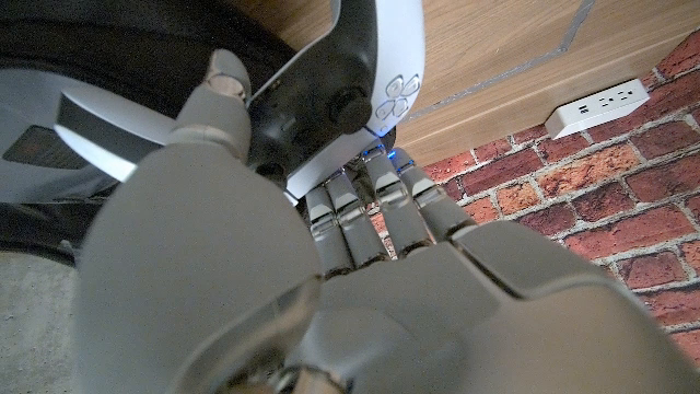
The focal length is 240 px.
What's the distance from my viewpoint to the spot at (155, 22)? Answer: approximately 142 mm
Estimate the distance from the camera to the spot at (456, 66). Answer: approximately 350 mm
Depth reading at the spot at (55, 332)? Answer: approximately 654 mm
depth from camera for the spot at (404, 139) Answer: approximately 510 mm
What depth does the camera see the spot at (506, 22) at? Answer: approximately 300 mm
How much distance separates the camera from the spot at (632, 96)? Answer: approximately 491 mm
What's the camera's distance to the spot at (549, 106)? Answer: approximately 529 mm
